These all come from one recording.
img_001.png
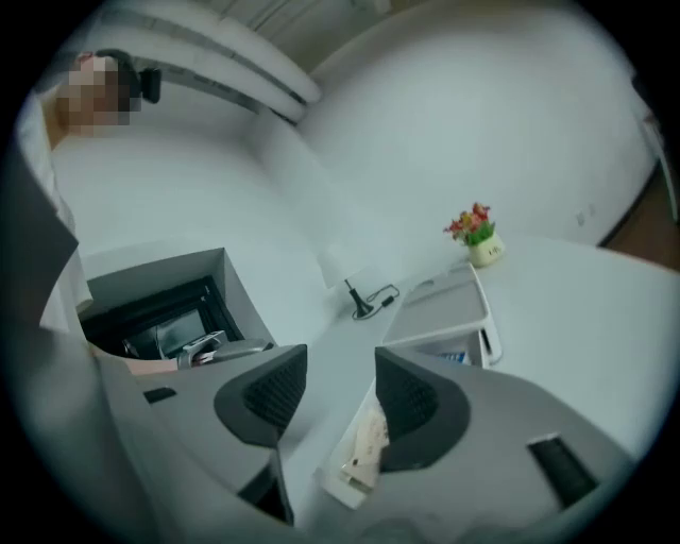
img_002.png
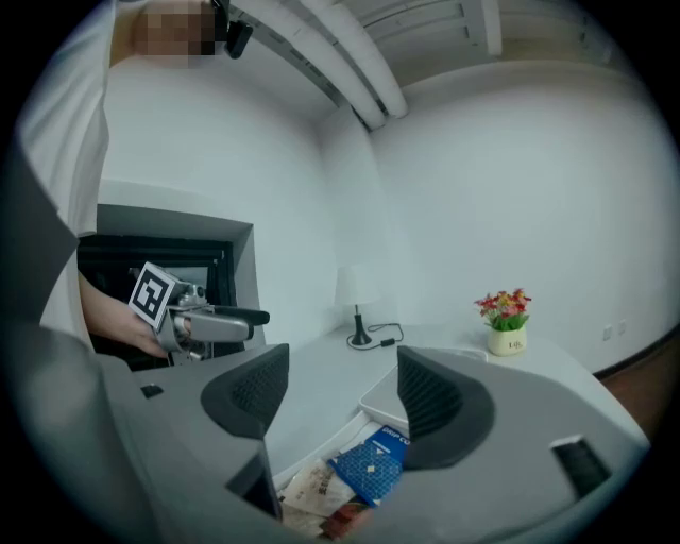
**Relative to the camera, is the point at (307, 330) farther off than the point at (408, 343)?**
Yes

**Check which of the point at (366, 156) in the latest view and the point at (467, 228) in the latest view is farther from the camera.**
The point at (366, 156) in the latest view

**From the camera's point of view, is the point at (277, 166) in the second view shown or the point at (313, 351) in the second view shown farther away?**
The point at (277, 166) in the second view shown

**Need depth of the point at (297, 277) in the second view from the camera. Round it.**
Approximately 83 cm

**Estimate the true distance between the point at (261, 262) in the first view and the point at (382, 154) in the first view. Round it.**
Approximately 106 cm

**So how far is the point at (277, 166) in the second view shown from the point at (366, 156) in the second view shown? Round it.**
Approximately 63 cm

